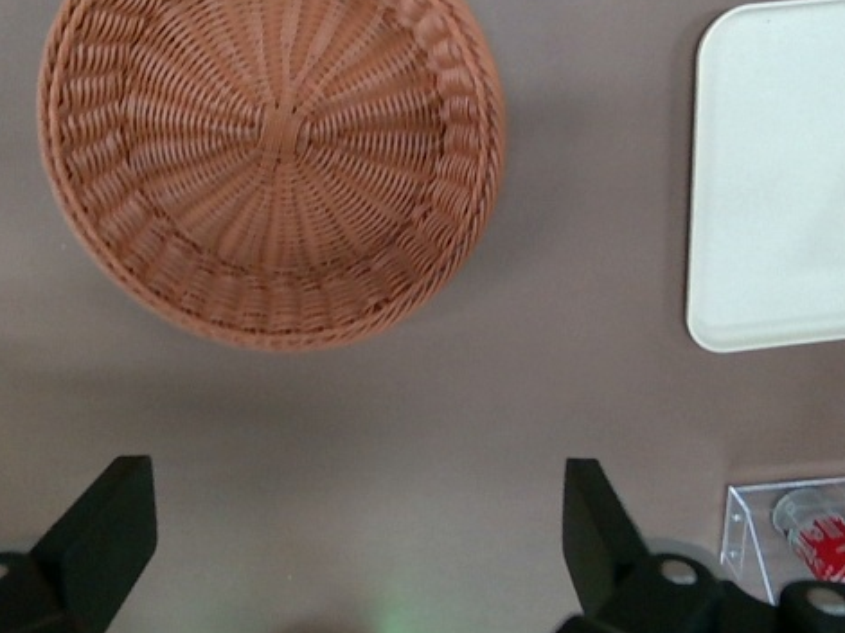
Q: The basket at (274, 99): how do the jaws need to move on all three axes to get there? (Unit: mm)
A: Left: 82 millimeters, up: 98 millimeters, forward: 327 millimeters.
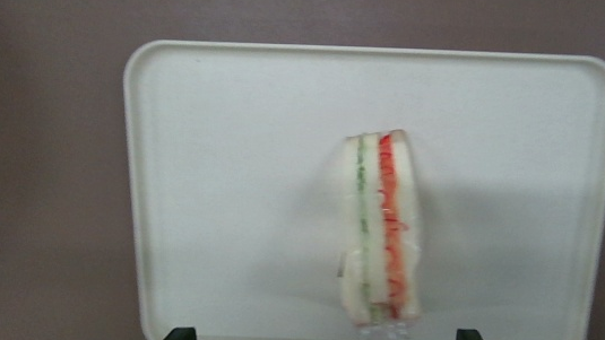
Q: The tray at (238, 127): how do the jaws need to move on all three axes to get there? (Unit: mm)
A: Left: 85 millimeters, up: 74 millimeters, forward: 199 millimeters.
